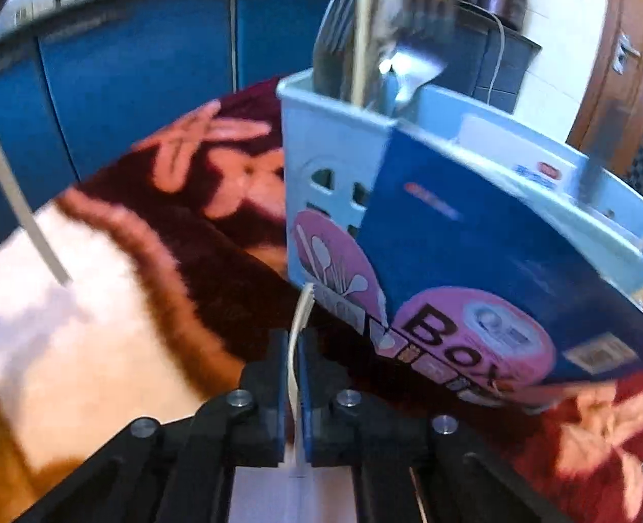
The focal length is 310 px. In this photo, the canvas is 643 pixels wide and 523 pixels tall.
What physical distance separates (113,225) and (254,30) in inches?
20.46

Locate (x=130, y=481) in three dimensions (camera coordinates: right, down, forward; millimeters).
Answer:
(-38, 46, 43)

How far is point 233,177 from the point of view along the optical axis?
0.771 ft

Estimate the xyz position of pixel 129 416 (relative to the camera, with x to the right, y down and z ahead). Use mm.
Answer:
(-87, 73, 112)

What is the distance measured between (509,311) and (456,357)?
4.0 cm

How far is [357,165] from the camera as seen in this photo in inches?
3.97

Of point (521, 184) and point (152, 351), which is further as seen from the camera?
point (152, 351)

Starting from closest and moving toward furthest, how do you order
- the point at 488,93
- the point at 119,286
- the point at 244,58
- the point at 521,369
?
the point at 521,369 → the point at 119,286 → the point at 244,58 → the point at 488,93

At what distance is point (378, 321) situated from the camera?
13.1 cm

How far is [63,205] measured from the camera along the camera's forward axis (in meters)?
0.197

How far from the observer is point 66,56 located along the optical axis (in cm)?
31.6

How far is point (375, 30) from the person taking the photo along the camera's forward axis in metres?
0.109

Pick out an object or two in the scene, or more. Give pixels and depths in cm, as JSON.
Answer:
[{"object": "thin pale utensil", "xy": [302, 312], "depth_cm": 13.0}, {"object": "blue printed label card", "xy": [467, 231], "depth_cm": 7.3}, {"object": "light blue plastic utensil caddy", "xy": [330, 149], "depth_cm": 10.4}]

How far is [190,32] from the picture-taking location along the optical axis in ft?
1.390

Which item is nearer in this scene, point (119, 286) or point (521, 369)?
point (521, 369)

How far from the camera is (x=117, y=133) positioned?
48.9cm

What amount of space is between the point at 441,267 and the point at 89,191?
27.1cm

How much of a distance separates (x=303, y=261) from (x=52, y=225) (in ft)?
0.694
